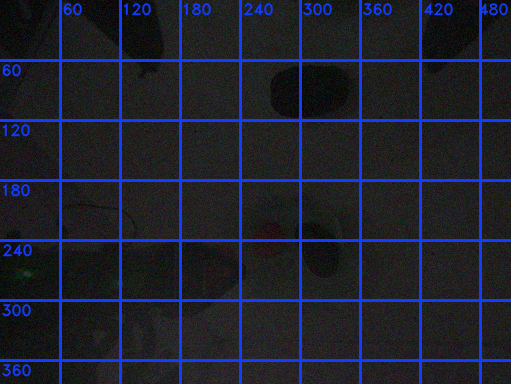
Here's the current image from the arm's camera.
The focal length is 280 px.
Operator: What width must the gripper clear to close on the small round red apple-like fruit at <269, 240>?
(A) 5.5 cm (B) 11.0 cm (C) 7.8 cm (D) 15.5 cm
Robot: (A)
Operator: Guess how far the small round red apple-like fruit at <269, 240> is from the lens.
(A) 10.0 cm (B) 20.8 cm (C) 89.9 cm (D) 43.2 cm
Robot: (D)
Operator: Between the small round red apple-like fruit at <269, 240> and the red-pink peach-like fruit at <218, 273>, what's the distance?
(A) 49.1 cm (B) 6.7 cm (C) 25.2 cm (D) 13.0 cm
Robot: (D)
